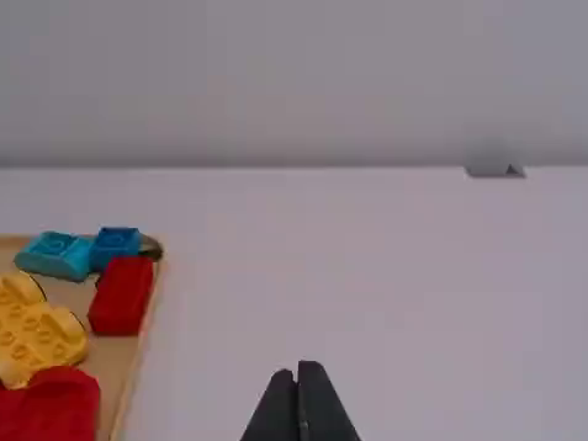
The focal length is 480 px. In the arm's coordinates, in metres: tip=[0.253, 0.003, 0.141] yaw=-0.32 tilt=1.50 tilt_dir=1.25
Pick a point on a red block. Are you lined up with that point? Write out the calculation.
Red block: at (122, 296)
Where the gripper would land, going straight down: below the picture
Error right in the picture ≈ -0.128 m
Error up in the picture ≈ 0.209 m
Picture right, in the arm's axes = (cos(yaw), sin(yaw)) = (cos(-0.32), sin(-0.32)) = (0.949, -0.315)
Picture up, in the arm's axes = (-sin(yaw), cos(yaw)) = (0.315, 0.949)
Move = error right × picture right + error up × picture up = -0.128 × (0.949, -0.315) + 0.209 × (0.315, 0.949) = (-0.056, 0.239) m
Goal = tip + move = (0.253, 0.003) + (-0.056, 0.239) = (0.197, 0.242) m
Length of the move = √((-0.056)² + 0.239²) = 0.245 m
Lined up (within 0.02 m)? 0.245 ≥ 0.02, so no
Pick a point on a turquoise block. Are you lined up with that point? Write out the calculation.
Turquoise block: at (56, 254)
Where the gripper would land, going straight down: below the picture
Error right in the picture ≈ -0.197 m
Error up in the picture ≈ 0.256 m
Picture right, in the arm's axes = (cos(yaw), sin(yaw)) = (cos(-0.32), sin(-0.32)) = (0.949, -0.315)
Picture up, in the arm's axes = (-sin(yaw), cos(yaw)) = (0.315, 0.949)
Move = error right × picture right + error up × picture up = -0.197 × (0.949, -0.315) + 0.256 × (0.315, 0.949) = (-0.106, 0.305) m
Goal = tip + move = (0.253, 0.003) + (-0.106, 0.305) = (0.147, 0.308) m
Length of the move = √((-0.106)² + 0.305²) = 0.323 m
Lined up (within 0.02 m)? 0.323 ≥ 0.02, so no
